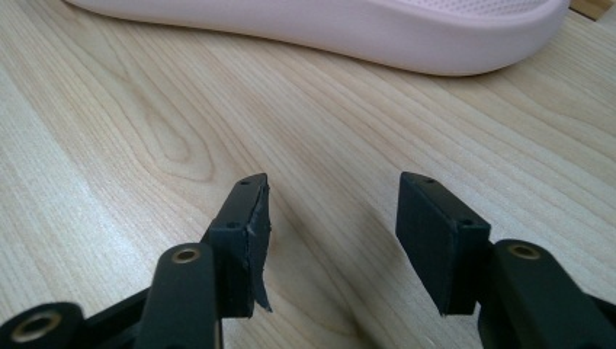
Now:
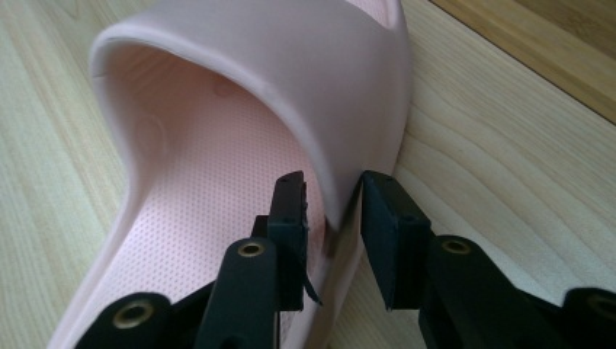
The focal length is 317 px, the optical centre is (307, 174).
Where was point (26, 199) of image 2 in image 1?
out of view
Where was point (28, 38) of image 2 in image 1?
out of view
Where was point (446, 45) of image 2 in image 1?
out of view
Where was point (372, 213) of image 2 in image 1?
on the gripper
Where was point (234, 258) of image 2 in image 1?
on the gripper
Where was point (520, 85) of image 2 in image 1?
out of view
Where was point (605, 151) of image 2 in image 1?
out of view
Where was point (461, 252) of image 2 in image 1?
on the gripper
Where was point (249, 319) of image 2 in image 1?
on the gripper
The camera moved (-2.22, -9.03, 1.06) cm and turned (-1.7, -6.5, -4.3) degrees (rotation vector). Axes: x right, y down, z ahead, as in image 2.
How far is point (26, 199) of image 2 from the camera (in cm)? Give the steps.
Same point in image 1: out of view, so can't triangulate
Estimated depth ≈ 16.1 cm
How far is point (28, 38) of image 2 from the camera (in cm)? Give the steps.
Same point in image 1: out of view, so can't triangulate
Estimated depth ≈ 20.7 cm
